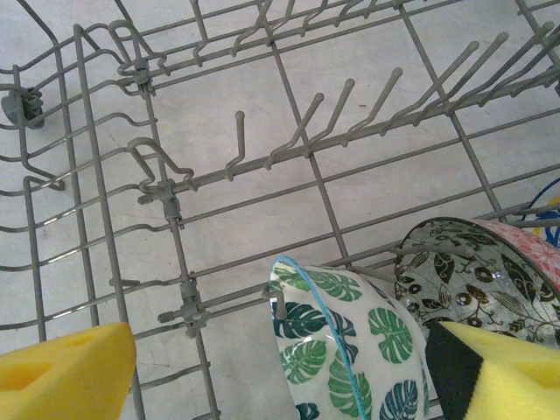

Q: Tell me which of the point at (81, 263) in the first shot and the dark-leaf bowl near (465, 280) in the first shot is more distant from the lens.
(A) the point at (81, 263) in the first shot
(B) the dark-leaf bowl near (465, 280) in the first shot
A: A
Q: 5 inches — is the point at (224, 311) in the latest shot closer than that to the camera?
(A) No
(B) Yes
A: A
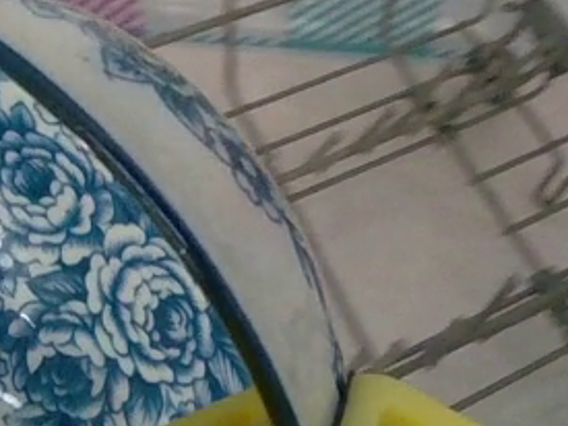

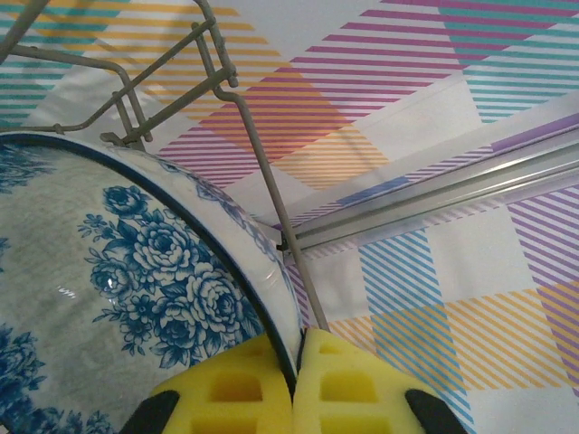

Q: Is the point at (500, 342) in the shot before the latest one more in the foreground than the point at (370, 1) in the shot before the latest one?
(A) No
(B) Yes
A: B
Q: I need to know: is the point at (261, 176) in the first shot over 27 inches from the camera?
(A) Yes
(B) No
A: B
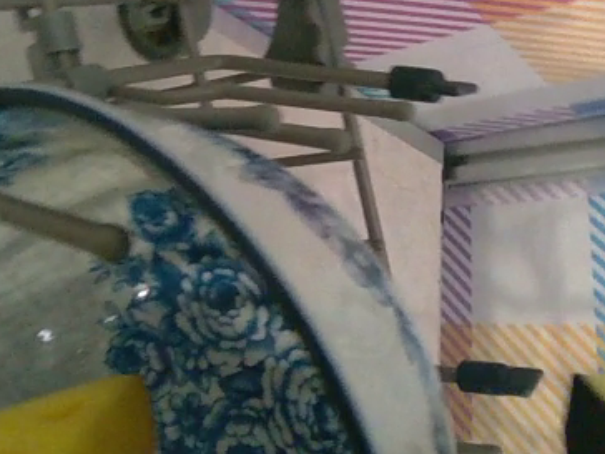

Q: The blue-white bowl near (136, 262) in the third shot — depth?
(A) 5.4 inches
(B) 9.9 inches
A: A
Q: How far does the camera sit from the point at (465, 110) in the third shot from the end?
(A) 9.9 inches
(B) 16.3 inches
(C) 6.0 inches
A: B
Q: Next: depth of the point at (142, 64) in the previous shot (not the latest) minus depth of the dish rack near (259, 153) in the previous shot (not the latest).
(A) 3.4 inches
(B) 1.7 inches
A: B
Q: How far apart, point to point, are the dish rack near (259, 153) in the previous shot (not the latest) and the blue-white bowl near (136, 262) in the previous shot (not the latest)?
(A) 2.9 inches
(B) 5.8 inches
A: A
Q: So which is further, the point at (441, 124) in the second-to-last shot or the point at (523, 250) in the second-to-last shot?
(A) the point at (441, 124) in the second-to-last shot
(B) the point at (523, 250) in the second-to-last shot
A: B
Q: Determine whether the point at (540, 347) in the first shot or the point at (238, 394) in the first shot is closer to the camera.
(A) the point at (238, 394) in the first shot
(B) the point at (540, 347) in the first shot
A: B
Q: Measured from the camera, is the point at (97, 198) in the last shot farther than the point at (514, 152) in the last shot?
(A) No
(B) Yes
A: A
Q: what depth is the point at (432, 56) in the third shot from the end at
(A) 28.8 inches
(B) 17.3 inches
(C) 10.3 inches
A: B
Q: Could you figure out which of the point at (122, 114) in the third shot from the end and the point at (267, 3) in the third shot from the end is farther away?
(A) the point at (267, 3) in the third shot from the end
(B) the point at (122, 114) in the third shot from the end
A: A
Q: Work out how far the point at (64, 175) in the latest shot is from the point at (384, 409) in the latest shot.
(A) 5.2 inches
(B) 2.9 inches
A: B
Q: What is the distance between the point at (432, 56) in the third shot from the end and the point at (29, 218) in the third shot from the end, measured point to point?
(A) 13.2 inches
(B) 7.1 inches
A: A
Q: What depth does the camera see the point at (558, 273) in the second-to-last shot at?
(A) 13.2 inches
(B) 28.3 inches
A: A
